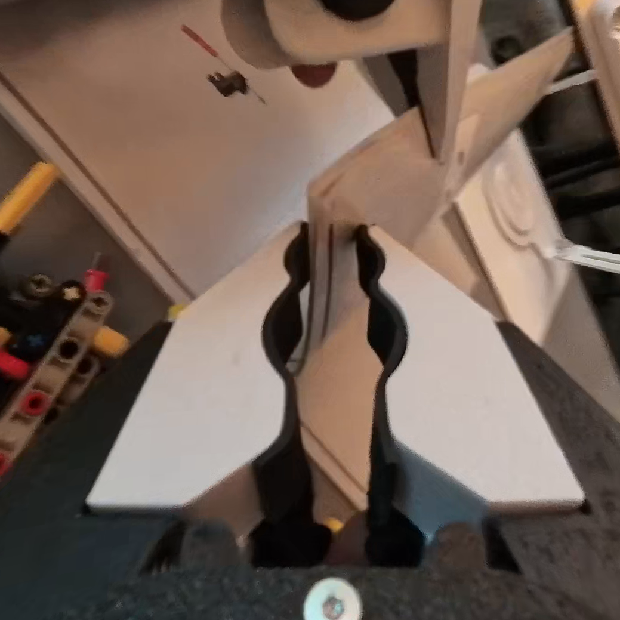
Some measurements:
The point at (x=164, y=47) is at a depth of 7.8 inches.
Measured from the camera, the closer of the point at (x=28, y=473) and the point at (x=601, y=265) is the point at (x=28, y=473).
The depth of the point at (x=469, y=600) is 2.0 inches.
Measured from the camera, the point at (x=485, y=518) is 2.5 inches away.
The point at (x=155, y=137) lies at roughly 7.5 inches from the camera.
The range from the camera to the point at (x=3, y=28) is 6.3 inches.
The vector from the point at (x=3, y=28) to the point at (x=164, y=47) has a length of 2.3 inches.
